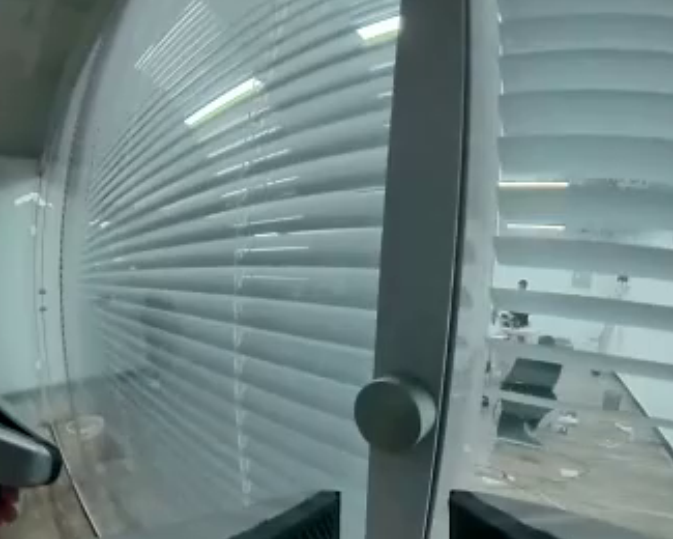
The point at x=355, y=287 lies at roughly 215 millimetres from the camera.
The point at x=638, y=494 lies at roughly 85 millimetres from the camera.
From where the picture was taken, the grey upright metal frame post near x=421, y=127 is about 131 millimetres away.
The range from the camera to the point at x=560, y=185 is 134 millimetres.
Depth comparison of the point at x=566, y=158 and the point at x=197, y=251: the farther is the point at x=197, y=251.
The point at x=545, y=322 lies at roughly 130 millimetres from the camera.
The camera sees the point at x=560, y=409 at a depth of 120 millimetres.
